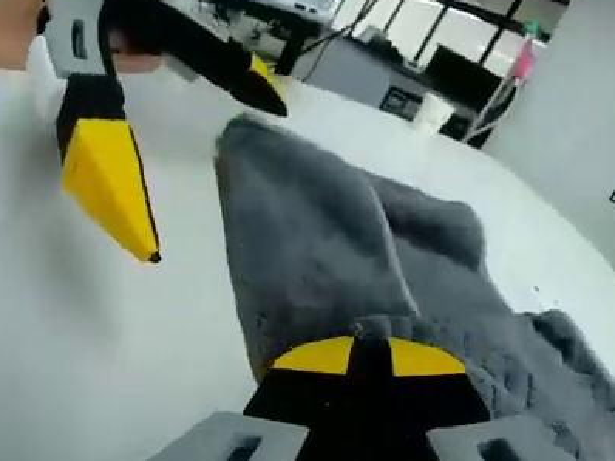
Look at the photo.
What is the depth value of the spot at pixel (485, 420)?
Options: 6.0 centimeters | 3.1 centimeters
6.0 centimeters
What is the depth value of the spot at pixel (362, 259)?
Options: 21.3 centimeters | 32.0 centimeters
21.3 centimeters
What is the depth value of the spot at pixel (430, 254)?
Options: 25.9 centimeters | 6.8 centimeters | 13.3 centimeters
25.9 centimeters
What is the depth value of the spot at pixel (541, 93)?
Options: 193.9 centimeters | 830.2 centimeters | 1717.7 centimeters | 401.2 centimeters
193.9 centimeters
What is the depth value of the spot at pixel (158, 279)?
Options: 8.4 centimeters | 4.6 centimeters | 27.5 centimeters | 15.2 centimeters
15.2 centimeters
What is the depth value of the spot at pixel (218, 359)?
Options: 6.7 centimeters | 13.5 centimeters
13.5 centimeters
